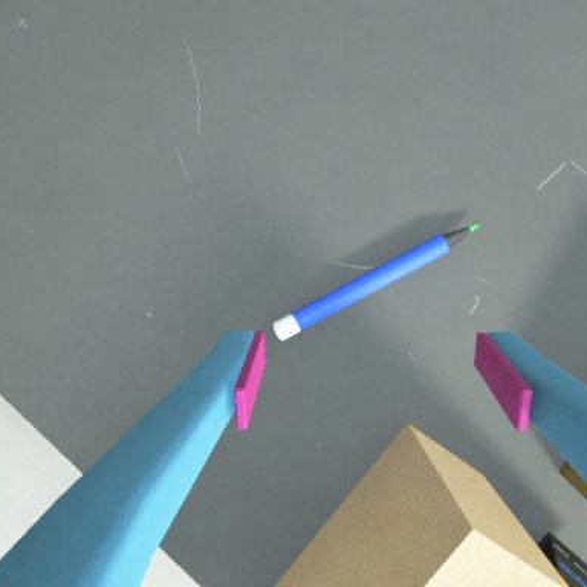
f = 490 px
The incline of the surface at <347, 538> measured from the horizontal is 90°.
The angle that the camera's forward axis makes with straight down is 13°.
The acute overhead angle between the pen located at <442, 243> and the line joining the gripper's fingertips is 28°.
